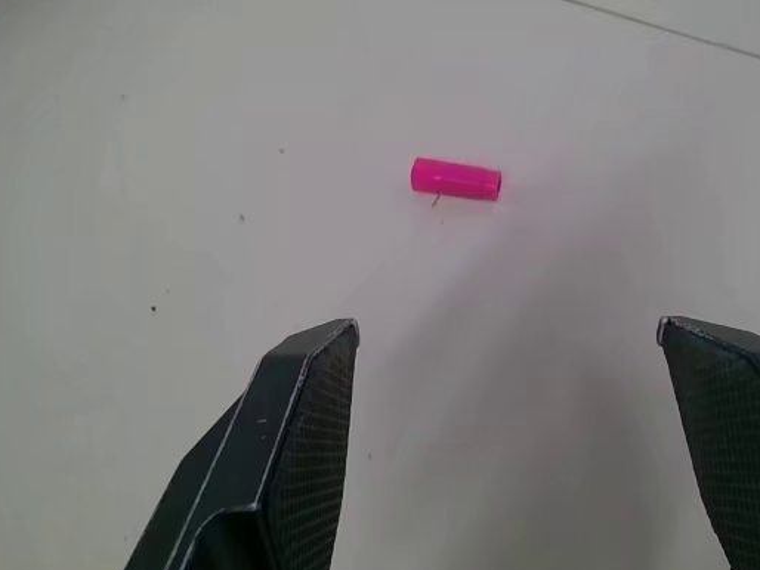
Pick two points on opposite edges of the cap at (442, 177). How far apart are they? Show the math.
Physical size ≈ 2.8 cm
Edge pixels: (411, 173), (499, 185)
Apparent size = √((499 - 411)² + (185 - 173)²) = 89 px
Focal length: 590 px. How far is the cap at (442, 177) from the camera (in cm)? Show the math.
Distance from the camera = focal length · physical size / apparent size = 590 · 2.8 / 89 = 18.6 cm
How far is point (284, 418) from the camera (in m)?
0.066
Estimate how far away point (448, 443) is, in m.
0.137
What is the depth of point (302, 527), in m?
0.067
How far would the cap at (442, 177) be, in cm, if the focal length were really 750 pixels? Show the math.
Distance from the camera = focal length · physical size / apparent size = 750 · 2.8 / 89 = 23.6 cm
